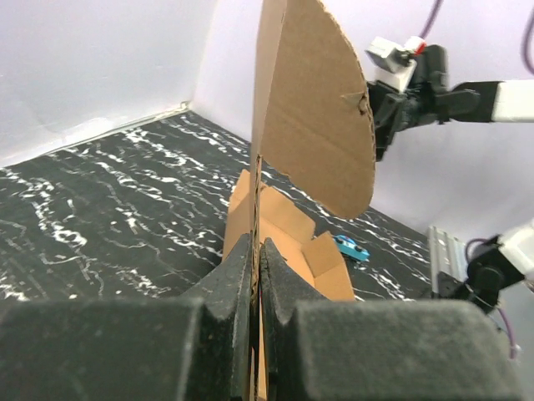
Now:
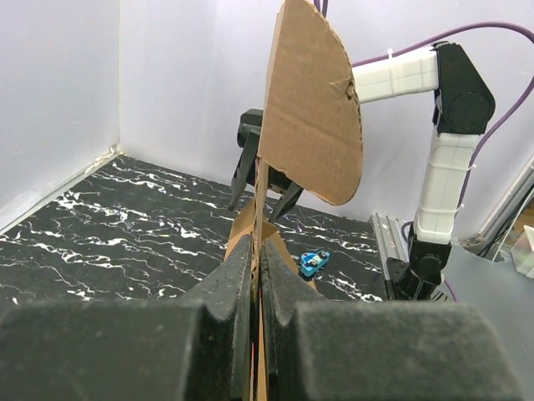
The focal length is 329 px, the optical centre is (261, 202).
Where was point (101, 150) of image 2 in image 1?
[173, 103]
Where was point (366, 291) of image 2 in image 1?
[410, 295]
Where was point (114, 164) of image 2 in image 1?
[183, 117]
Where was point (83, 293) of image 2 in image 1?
[129, 214]
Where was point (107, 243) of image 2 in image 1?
[161, 179]
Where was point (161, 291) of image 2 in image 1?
[202, 234]
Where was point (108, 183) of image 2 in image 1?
[173, 130]
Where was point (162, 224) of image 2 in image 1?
[216, 177]
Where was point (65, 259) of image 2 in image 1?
[120, 182]
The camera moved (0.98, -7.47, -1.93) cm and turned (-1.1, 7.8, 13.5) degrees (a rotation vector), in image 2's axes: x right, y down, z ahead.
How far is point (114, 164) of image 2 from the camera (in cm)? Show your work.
Match in image 1: (183, 117)
Lens distortion: small
With the camera's turn undone = (183, 117) rotated by (1.1, -7.8, -13.5) degrees = (114, 133)
Parallax in y = 133 − 164 = -31 px
Pixels from centre = 133 − 202 = -69 px
Depth = (focal length × move down − pixels from centre × move ahead) / parallax = (329 × (-7.47) − (-69) × (-1.93)) / (-31) = (-2457.63 − 133.17) / (-31) = -2590.8 / (-31) = 83.6 cm
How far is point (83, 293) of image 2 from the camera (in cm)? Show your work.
Match in image 1: (129, 214)
Lens distortion: small
With the camera's turn undone = (129, 214) rotated by (1.1, -7.8, -13.5) degrees = (81, 246)
Parallax in y = 246 − 293 = -47 px
Pixels from centre = 246 − 202 = 44 px
Depth = (focal length × move down − pixels from centre × move ahead) / parallax = (329 × (-7.47) − 44 × (-1.93)) / (-47) = (-2457.63 − (-84.92)) / (-47) = -2372.71 / (-47) = 50.5 cm
